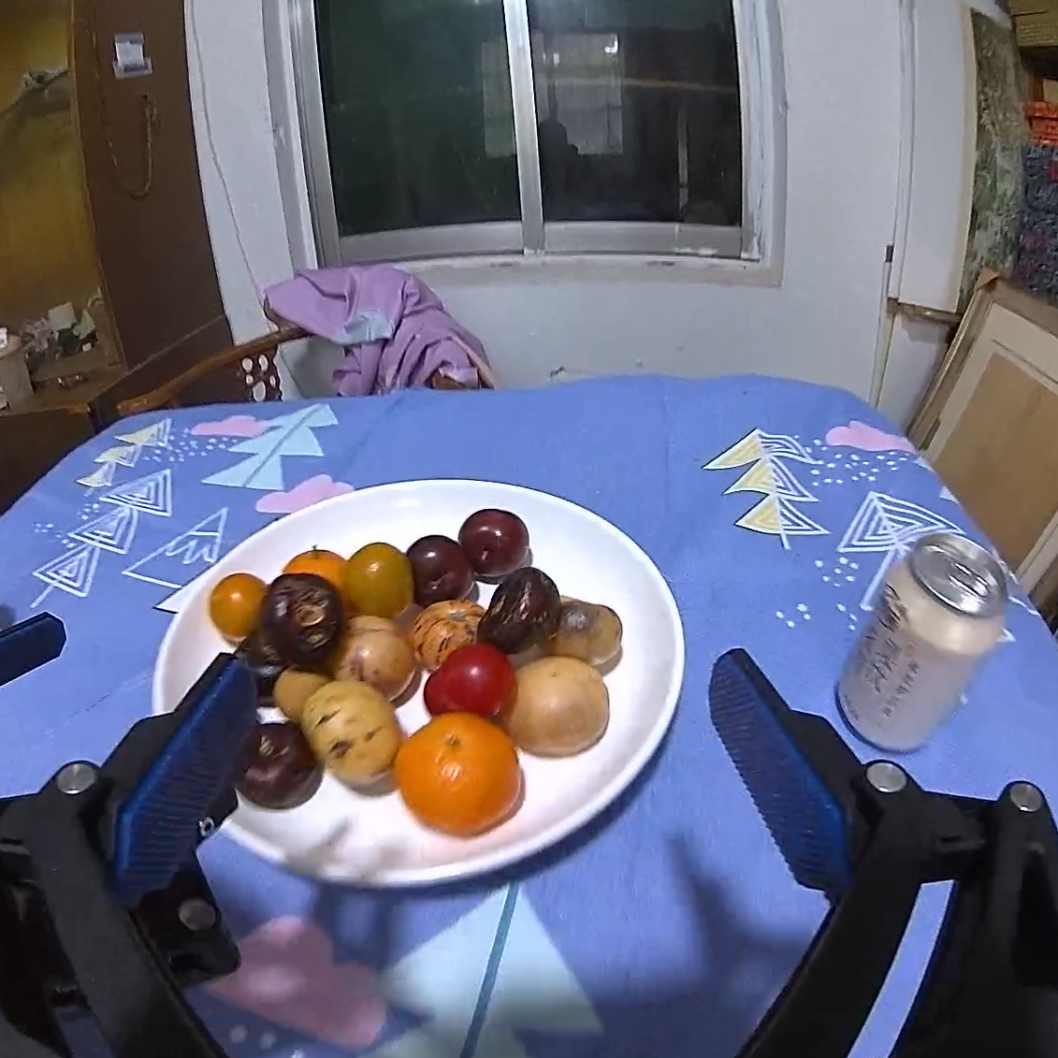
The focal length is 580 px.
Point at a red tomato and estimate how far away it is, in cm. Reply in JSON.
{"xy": [478, 678], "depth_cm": 21.6}
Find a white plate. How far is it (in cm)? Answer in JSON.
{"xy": [342, 834], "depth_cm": 20.0}
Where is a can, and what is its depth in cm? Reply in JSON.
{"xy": [940, 611], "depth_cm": 17.1}
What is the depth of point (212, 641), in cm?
28.2
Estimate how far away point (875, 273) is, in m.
1.06
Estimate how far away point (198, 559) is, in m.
0.38
